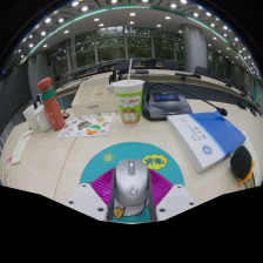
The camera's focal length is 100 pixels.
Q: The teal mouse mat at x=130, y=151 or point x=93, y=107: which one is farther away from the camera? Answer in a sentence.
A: The more distant is point x=93, y=107.
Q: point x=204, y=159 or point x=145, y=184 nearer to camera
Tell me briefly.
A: Going with point x=145, y=184.
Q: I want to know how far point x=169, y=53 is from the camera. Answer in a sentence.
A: I'd estimate 383.3 centimetres.
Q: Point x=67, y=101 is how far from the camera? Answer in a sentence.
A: It's 163.7 centimetres away.
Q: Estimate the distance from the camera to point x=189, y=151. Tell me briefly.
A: Maybe 21.6 centimetres.
